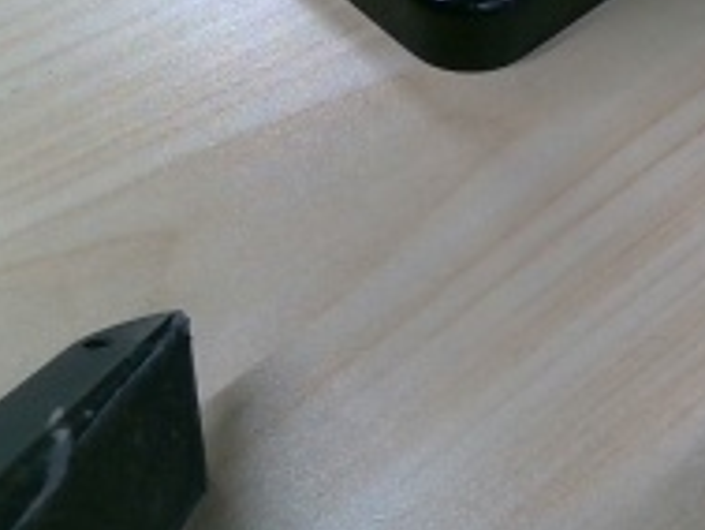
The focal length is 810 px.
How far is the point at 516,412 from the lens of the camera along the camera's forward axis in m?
0.101

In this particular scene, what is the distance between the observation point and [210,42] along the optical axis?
0.139 m

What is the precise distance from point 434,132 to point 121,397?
0.222 feet

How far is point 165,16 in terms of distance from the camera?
143mm

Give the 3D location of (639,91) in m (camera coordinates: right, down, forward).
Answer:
(0.045, -0.028, 0.124)

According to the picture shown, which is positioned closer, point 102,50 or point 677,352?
point 677,352

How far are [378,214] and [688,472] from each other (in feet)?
0.181

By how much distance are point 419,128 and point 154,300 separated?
4.6 centimetres

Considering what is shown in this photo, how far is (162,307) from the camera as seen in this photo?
0.379 ft

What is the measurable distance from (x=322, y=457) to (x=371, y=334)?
18 mm

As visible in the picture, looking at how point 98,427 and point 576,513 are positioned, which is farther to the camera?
point 576,513

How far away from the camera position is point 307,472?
10.1cm

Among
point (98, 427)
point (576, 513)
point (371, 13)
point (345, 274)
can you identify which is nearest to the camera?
point (98, 427)

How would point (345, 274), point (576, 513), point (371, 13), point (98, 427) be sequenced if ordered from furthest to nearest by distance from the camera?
1. point (371, 13)
2. point (345, 274)
3. point (576, 513)
4. point (98, 427)

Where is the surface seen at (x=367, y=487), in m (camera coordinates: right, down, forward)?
(0.002, 0.027, 0.099)

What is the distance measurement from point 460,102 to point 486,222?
0.073 ft

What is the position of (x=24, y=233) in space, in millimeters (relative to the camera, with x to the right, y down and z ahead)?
(-46, -4, 124)

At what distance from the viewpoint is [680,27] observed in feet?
0.424

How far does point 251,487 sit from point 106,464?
0.032 meters

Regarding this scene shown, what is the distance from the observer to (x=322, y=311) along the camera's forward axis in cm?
11.2

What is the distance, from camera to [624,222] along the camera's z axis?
0.113 meters

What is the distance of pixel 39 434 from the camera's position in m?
0.067
